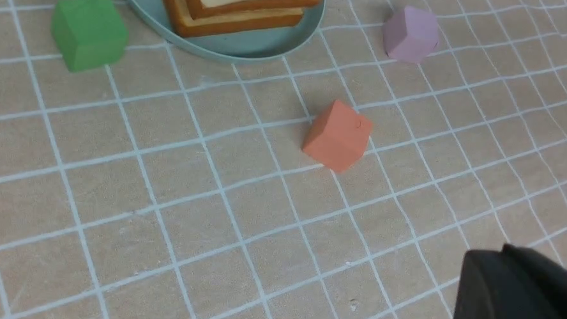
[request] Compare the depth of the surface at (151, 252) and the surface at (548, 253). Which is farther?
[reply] That's the surface at (548, 253).
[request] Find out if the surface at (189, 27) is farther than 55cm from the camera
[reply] no
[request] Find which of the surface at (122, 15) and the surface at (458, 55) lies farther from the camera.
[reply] The surface at (458, 55) is deeper.
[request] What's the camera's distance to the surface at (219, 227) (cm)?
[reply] I'd say 38.5cm.
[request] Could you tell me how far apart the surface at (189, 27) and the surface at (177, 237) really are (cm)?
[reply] Close to 15.4cm.
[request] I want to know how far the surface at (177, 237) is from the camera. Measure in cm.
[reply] Approximately 36.9cm.
